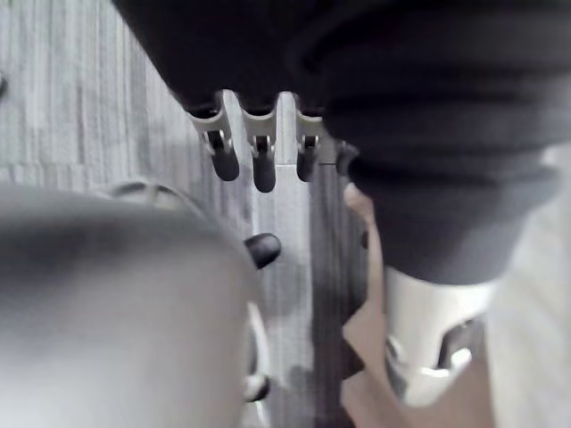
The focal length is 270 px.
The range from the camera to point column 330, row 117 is 65 mm.
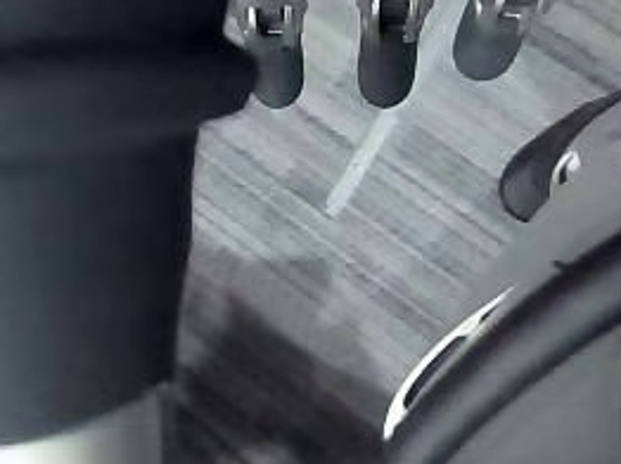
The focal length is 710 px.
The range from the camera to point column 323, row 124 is 637 mm.
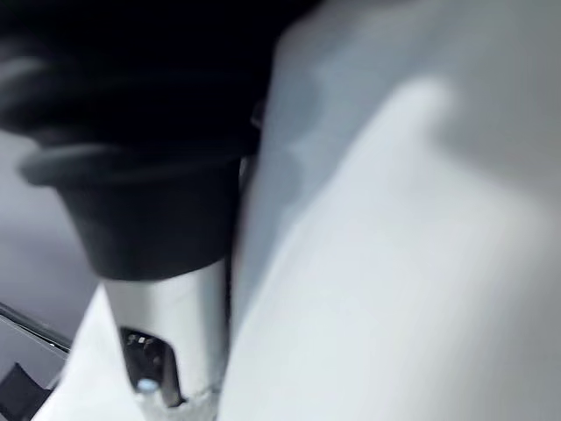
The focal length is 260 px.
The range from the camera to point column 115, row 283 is 64 mm.
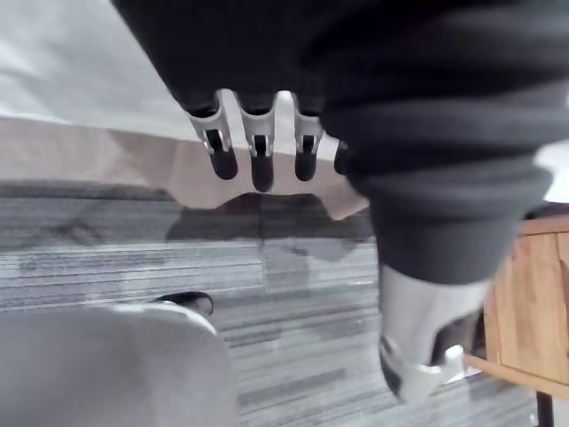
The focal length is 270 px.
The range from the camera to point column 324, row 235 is 695 mm.
